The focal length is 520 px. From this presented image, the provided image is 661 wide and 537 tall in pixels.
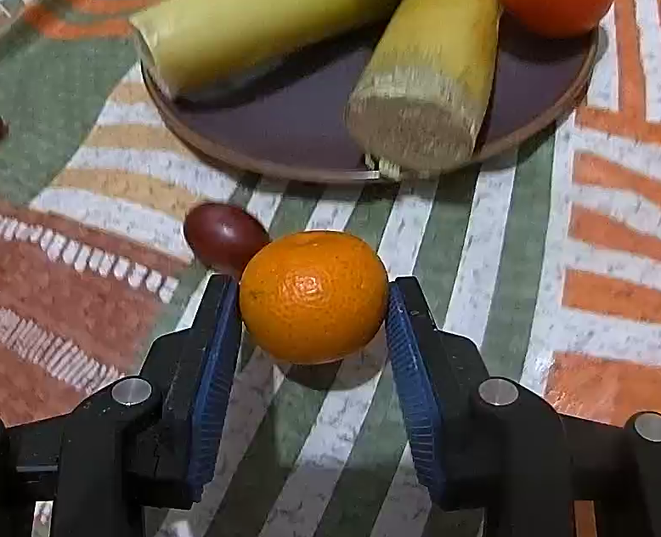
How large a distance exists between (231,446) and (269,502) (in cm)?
1.8

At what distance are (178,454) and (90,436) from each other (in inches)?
0.53

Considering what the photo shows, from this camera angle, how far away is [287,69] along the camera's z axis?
197 millimetres

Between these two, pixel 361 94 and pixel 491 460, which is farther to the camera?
pixel 361 94

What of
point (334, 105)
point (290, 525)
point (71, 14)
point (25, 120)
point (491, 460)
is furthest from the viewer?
point (71, 14)

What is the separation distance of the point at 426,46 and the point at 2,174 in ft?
0.600

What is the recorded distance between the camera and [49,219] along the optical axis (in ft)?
0.575

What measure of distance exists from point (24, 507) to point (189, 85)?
0.146 metres

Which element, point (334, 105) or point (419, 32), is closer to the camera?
point (419, 32)

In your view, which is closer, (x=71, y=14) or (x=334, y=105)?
(x=334, y=105)

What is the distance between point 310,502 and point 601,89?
0.548ft

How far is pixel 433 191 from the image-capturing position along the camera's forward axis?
0.520ft

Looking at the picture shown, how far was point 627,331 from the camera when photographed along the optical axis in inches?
5.05

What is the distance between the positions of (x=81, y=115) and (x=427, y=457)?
203 mm

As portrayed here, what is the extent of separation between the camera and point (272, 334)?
113 millimetres

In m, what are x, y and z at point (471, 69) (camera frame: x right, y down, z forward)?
(0.039, -0.052, 0.130)

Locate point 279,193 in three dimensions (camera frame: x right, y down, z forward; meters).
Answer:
(-0.017, -0.024, 0.170)

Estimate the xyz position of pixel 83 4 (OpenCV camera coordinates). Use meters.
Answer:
(-0.144, -0.147, 0.250)

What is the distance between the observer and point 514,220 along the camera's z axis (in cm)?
14.8

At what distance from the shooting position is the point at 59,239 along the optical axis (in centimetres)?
16.9

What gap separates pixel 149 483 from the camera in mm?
69

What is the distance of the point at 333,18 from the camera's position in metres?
0.180

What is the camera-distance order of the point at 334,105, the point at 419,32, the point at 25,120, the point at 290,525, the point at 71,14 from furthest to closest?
1. the point at 71,14
2. the point at 25,120
3. the point at 334,105
4. the point at 419,32
5. the point at 290,525
